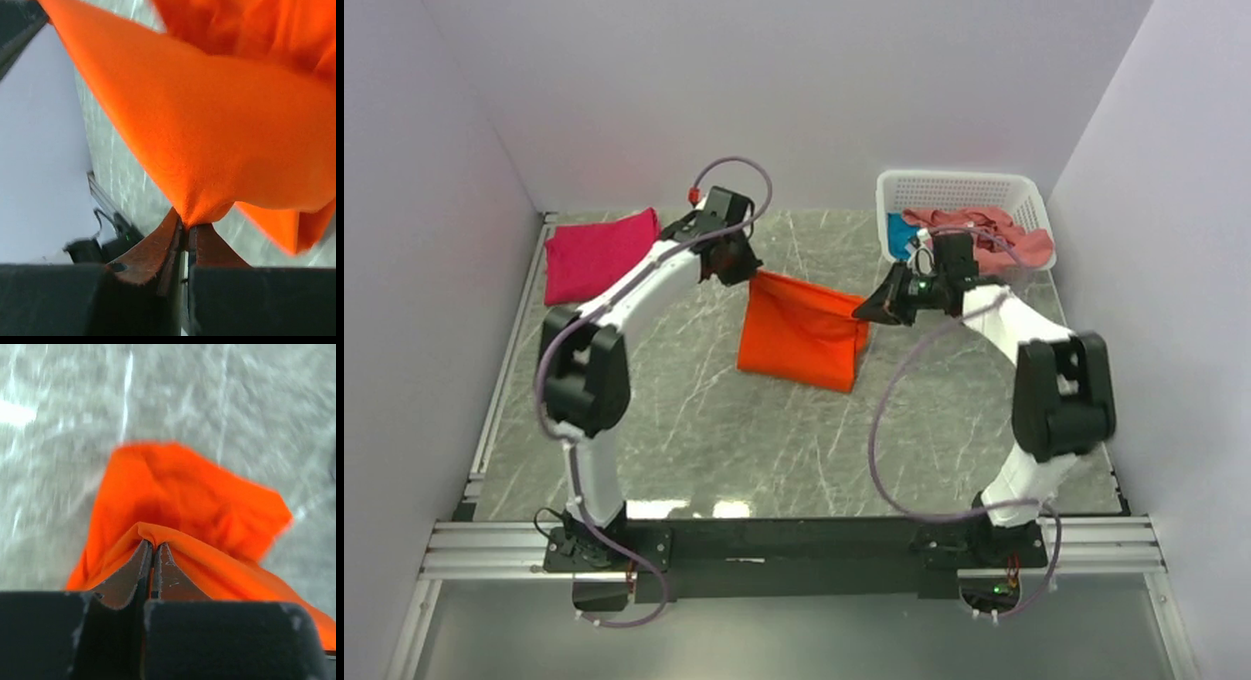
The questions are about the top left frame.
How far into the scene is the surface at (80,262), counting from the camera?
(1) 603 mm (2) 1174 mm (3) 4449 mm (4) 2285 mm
(1)
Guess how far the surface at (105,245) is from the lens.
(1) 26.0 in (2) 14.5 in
(1)
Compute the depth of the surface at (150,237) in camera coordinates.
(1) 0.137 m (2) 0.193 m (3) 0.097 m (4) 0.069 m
(3)
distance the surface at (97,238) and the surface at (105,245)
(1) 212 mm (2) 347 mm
(2)
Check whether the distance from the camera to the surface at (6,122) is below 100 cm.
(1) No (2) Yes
(2)
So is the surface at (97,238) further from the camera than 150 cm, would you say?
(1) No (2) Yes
(1)
